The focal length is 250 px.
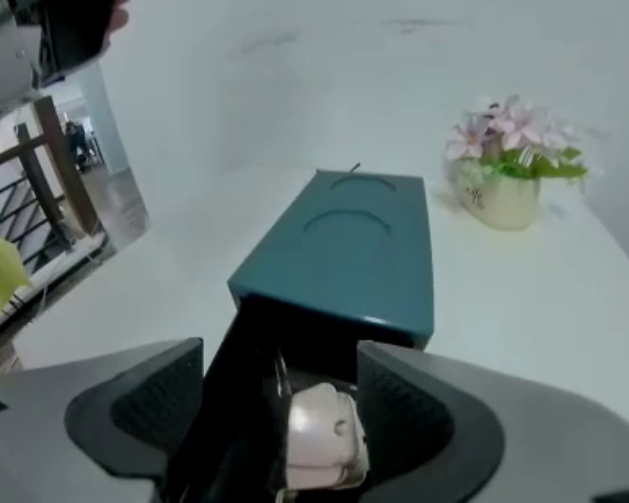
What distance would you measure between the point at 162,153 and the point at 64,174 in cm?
148.1

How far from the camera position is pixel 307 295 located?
17.1 centimetres

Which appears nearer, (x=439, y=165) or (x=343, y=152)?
(x=439, y=165)

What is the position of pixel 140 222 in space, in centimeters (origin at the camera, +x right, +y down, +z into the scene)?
(-171.6, -26.1, 206.0)

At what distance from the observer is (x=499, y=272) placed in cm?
27.0

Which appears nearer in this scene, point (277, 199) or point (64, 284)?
point (277, 199)

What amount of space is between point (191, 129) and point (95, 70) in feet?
16.546

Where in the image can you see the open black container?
(219, 477)

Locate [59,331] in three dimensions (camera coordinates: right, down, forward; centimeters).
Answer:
(-32.3, 11.7, 21.5)

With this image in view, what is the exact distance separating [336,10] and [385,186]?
349 millimetres

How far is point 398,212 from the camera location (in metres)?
0.244

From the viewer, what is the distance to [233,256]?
322 mm

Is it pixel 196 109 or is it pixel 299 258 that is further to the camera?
pixel 196 109

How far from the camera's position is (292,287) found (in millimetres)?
178

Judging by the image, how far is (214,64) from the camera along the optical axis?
0.444m

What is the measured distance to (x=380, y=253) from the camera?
200mm

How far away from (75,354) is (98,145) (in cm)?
580.4

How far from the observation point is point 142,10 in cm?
37.6
